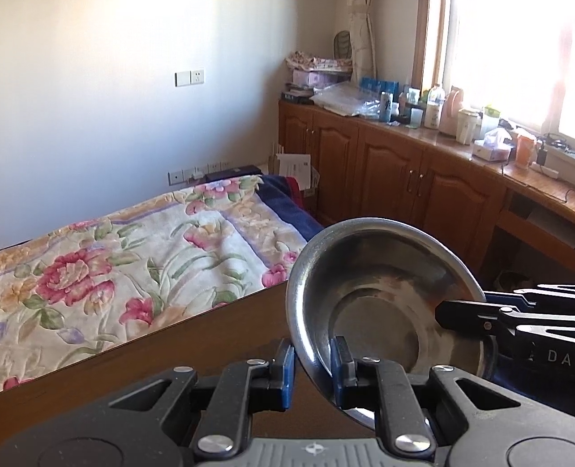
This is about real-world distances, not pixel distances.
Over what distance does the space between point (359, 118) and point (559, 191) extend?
0.990m

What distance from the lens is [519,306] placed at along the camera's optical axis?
17.3cm

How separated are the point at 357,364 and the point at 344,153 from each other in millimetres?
1661

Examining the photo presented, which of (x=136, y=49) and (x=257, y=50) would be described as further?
(x=257, y=50)

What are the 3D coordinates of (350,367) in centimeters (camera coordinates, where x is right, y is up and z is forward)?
(2.1, -4.5, 10.5)

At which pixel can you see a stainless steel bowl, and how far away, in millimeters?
[381, 298], 202 millimeters

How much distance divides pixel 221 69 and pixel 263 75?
0.942 ft

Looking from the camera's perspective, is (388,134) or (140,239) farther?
(388,134)

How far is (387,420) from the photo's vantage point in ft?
0.207

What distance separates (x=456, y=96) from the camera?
4.084 feet

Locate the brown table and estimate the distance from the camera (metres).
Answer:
(134,371), 0.295 metres

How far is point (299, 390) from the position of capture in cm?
28.9

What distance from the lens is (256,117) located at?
2074 millimetres

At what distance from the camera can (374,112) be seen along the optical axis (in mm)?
1556

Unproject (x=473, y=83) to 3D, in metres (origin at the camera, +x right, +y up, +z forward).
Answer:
(0.943, 0.822, 1.431)

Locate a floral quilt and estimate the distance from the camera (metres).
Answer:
(112, 263), 0.908 metres

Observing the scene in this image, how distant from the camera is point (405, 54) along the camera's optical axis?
158.5 cm

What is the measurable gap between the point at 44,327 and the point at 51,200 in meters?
1.243

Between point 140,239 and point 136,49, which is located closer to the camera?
point 140,239

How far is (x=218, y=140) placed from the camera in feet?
6.600
